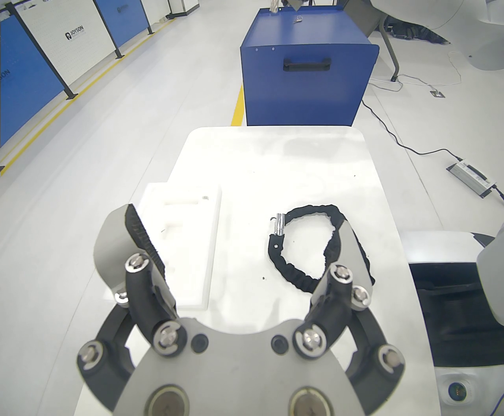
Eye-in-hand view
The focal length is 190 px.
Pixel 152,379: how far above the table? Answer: 12.9 inches
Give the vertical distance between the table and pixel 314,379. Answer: 12.7 inches
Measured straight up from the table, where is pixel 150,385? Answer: 13.0 inches
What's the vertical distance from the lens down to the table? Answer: 15.5 inches
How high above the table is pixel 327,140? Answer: 0.0 inches
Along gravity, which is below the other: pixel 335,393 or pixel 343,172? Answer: pixel 343,172
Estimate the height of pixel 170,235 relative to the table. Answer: 1.1 inches
